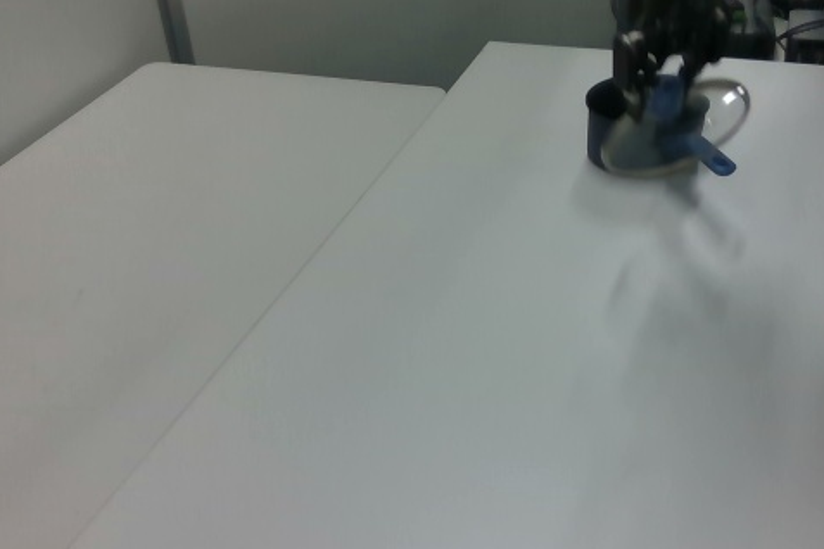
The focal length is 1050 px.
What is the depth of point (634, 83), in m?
1.122
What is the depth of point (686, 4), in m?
1.050
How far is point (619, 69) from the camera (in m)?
1.125
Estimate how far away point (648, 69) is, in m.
1.116
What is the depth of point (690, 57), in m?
1.134
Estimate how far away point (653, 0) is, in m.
1.066
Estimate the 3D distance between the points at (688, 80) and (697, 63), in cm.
2.2
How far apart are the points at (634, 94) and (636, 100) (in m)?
0.012
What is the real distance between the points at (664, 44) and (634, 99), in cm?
7.1
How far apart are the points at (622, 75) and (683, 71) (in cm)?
8.6
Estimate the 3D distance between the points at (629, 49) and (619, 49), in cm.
1.7
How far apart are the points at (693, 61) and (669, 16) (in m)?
0.096
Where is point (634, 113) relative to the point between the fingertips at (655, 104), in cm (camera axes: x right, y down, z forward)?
-2.7, 1.3, -1.8
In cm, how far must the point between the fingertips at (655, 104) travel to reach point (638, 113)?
3.5
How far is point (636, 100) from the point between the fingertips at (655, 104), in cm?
4.1
